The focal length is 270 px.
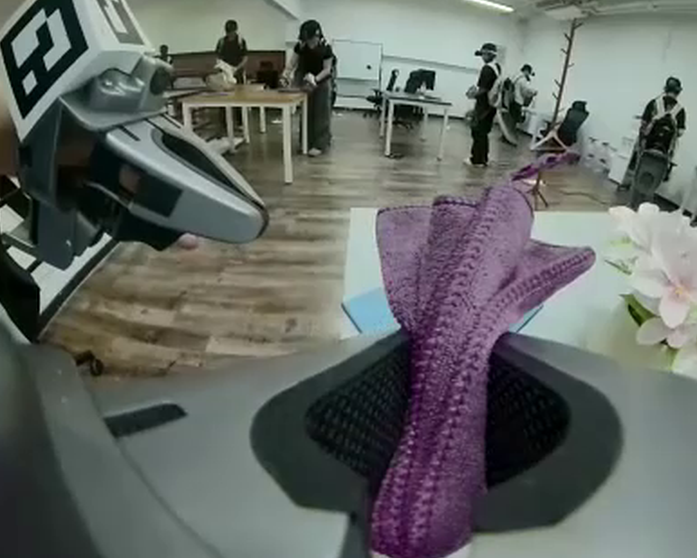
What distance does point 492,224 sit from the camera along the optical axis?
95 millimetres

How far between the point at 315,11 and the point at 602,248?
6.747 metres

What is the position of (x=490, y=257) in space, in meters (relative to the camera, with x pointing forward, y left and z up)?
(0.094, -0.053, 0.006)

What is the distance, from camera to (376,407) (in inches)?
3.53

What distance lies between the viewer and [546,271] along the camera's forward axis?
0.305ft

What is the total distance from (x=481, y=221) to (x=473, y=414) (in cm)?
7.1

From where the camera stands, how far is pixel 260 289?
157.4 centimetres

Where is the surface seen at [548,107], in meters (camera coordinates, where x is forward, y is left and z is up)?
(3.678, -3.845, 3.308)

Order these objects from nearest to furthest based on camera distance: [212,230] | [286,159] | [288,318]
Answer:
1. [212,230]
2. [288,318]
3. [286,159]

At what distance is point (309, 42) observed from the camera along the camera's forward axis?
219.8 centimetres

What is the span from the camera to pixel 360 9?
400.4 centimetres

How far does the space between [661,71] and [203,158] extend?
17.112 feet

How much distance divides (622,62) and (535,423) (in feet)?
18.526

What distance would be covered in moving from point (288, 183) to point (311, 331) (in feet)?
5.609

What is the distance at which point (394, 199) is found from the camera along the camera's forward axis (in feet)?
7.689

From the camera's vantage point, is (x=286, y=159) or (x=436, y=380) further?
(x=286, y=159)

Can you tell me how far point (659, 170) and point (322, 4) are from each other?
267.94 inches

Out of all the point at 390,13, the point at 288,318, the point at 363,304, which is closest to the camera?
the point at 363,304

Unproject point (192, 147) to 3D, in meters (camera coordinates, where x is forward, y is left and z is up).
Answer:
(0.183, 0.118, 0.085)

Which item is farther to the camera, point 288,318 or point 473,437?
point 288,318

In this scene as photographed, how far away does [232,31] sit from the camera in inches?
123.46

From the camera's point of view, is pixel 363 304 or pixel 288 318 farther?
pixel 288 318

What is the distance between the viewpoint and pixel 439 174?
277.9 cm
